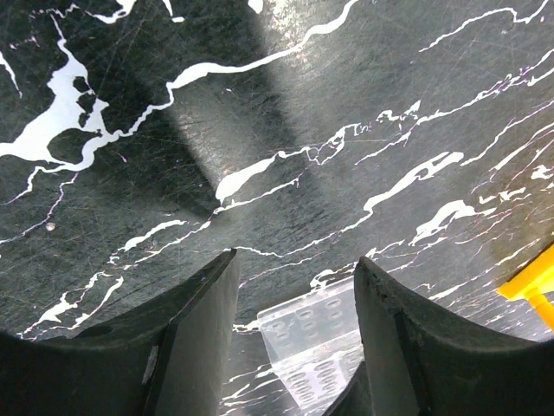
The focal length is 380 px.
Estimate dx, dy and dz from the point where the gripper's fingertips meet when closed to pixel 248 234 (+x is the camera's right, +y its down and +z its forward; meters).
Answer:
(-0.019, -0.008, 0.016)

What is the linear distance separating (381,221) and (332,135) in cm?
7.2

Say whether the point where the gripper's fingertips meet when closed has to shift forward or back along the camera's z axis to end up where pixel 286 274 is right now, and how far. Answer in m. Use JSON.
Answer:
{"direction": "forward", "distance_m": 0.052}

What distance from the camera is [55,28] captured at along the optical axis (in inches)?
3.44

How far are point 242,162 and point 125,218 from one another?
0.153ft

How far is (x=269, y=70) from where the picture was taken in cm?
11.0

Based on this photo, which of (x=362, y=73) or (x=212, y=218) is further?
(x=212, y=218)

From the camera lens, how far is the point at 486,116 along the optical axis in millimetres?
154

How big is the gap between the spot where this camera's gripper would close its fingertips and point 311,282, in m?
0.07

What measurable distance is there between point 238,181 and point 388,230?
0.320ft

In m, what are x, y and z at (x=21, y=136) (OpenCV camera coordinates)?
(-0.068, -0.019, 0.103)

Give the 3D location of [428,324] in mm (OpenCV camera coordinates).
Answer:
(31, 24, 75)

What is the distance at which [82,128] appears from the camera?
0.11m

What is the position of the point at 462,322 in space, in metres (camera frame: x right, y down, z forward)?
(0.039, 0.024, 0.075)

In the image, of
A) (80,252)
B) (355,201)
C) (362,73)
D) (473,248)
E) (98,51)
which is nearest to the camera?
(98,51)

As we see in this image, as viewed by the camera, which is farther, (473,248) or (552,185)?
(473,248)

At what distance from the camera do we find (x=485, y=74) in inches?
5.35

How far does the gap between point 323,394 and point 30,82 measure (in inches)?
9.83

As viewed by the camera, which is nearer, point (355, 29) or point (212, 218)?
point (355, 29)

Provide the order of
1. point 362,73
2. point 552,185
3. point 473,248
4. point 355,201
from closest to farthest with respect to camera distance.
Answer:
point 362,73 → point 355,201 → point 552,185 → point 473,248

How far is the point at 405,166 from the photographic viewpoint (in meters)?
0.16

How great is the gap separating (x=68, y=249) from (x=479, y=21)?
162 mm

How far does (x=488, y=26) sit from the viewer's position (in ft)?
0.40

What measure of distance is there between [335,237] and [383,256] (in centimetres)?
4.9

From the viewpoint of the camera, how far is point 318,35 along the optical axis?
0.11 metres

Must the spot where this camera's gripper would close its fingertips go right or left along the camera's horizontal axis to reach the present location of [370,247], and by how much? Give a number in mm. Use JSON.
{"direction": "right", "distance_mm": 45}

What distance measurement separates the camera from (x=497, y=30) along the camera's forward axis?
0.402 feet
